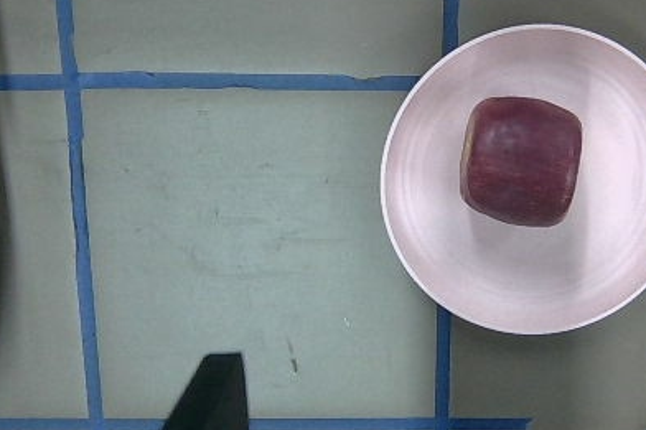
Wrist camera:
left or right for the apple
Answer:
right
In this image, is the plate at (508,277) less than 700 millimeters from the tips of the fingers?
Answer:
Yes
My hand camera: how far up or down to the apple from my aim? (Unit: mm)
Answer:
up 3
